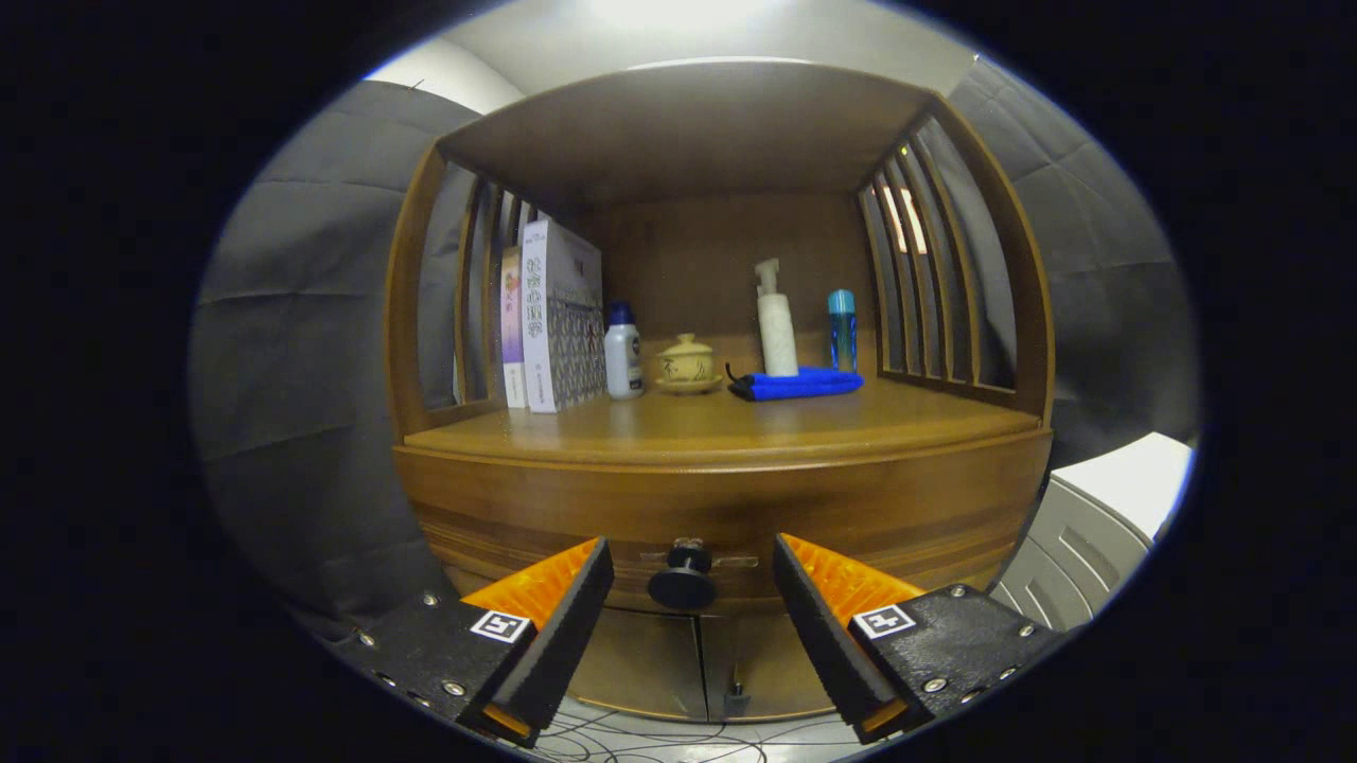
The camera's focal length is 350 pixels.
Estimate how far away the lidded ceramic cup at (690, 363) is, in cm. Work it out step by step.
Physical span ≈ 6.7 cm
Edges: (659, 363), (715, 363)
Span in the image = 715 - 659 = 56 px
Depth = focal length · physical span / span in the image = 350 · 6.7 / 56 = 41.9 cm
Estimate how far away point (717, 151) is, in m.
0.346
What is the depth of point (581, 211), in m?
0.510
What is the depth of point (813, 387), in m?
0.355
